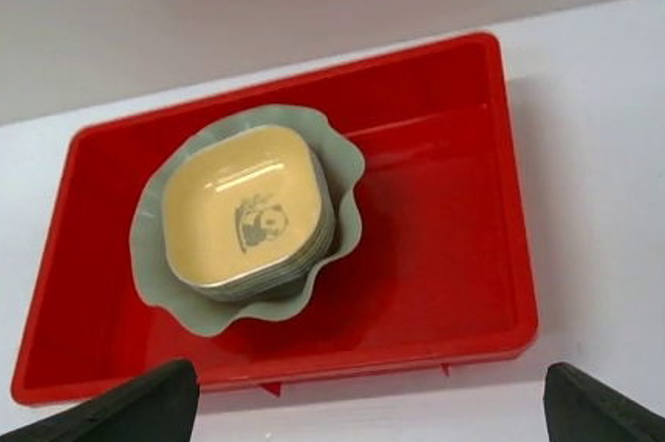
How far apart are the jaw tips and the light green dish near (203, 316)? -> The gap is 15.3 inches.
